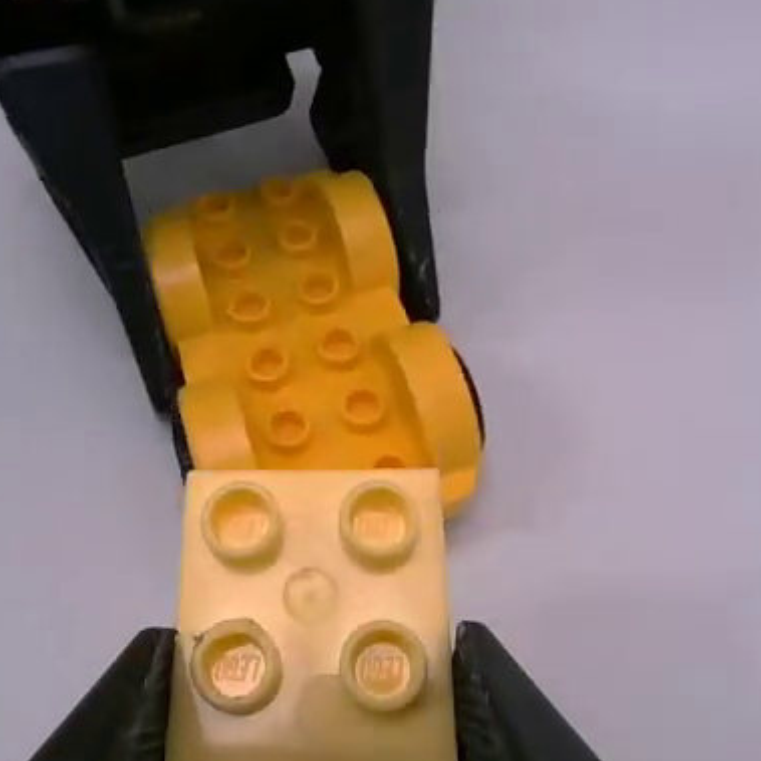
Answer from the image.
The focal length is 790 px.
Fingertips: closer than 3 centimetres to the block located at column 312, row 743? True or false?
true
